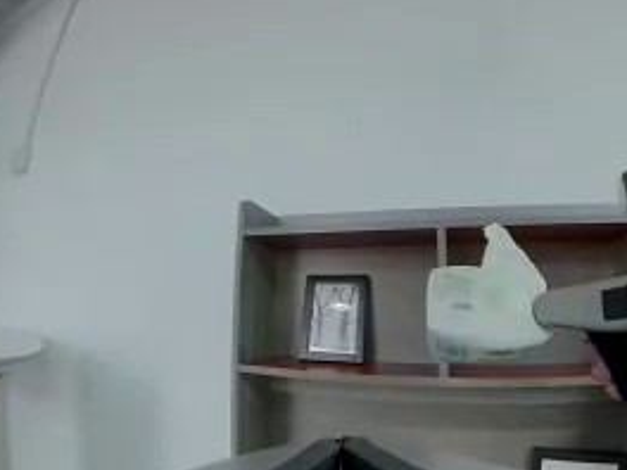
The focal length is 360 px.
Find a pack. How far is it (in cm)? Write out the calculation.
Location: (485, 302)
Endpoints: (426, 298), (544, 286)
Apparent span = √((544 - 426)² + (298 - 286)²) = 119 px
Real span ≈ 9.5 cm
Distance from the camera = focal length × real span / apparent span = 360 × 9.5 / 119 = 28.7 cm
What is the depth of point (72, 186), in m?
0.908
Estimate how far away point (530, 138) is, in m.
0.579
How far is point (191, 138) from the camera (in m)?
0.796
